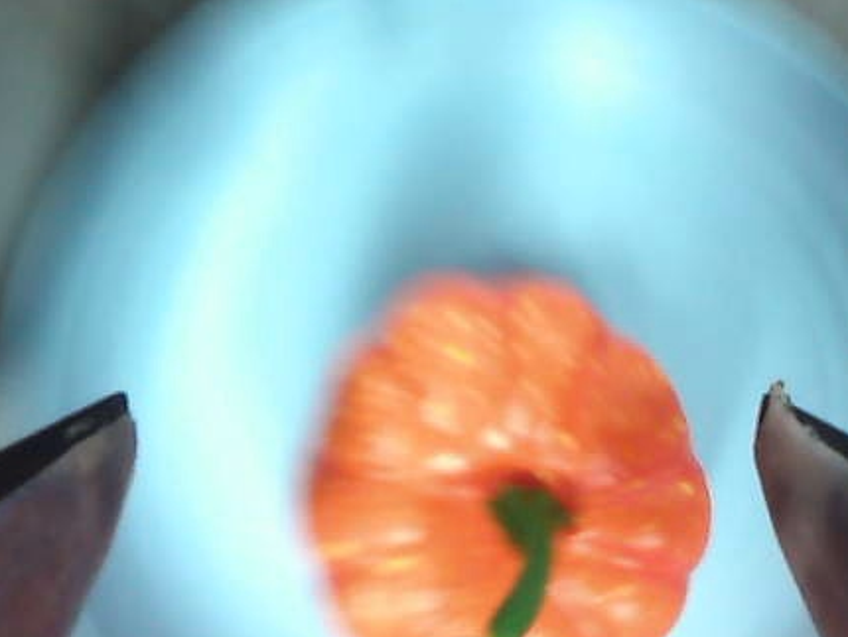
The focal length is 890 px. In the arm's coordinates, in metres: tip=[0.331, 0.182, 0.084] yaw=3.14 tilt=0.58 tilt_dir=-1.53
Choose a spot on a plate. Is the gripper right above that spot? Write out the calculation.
Plate: pixel (495, 113)
Spot straight below the gripper: (450, 419)
Gap right in the picture ≈ 0.009 m
Gap up in the picture ≈ 0.074 m
Picture right, in the arm's axes = (cos(yaw), sin(yaw)) = (cos(3.14), sin(3.14)) = (-1.000, 0.002)
Picture up, in the arm's axes = (-sin(yaw), cos(yaw)) = (-0.002, -1.000)
Move = gap right * picture right + gap up * picture up = 0.009 * (-1.000, 0.002) + 0.074 * (-0.002, -1.000) = (-0.009, -0.074) m
Goal = tip + move = (0.331, 0.182) + (-0.009, -0.074) = (0.322, 0.108) m
Distance to move = sqrt((-0.009)^2 + (-0.074)^2) = 0.075 m
Lined up (within 0.02 m)? 0.075 >= 0.02, so no
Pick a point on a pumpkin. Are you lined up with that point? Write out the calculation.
Pumpkin: pixel (495, 468)
Spot straight below the gripper: (450, 419)
Gap right in the picture ≈ 0.007 m
Gap up in the picture ≈ -0.008 m
Picture right, in the arm's axes = (cos(yaw), sin(yaw)) = (cos(3.14), sin(3.14)) = (-1.000, 0.002)
Picture up, in the arm's axes = (-sin(yaw), cos(yaw)) = (-0.002, -1.000)
Move = gap right * picture right + gap up * picture up = 0.007 * (-1.000, 0.002) + (-0.008) * (-0.002, -1.000) = (-0.007, 0.008) m
Goal = tip + move = (0.331, 0.182) + (-0.007, 0.008) = (0.324, 0.190) m
Distance to move = sqrt((-0.007)^2 + 0.008^2) = 0.011 m
Lined up (within 0.02 m)? 0.011 < 0.02, so yes
